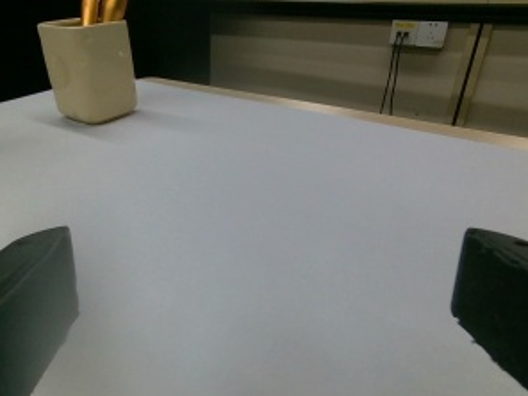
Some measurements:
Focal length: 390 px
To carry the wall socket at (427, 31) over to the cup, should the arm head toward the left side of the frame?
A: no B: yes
B: yes

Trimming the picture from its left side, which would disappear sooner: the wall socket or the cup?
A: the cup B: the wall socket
A: the cup

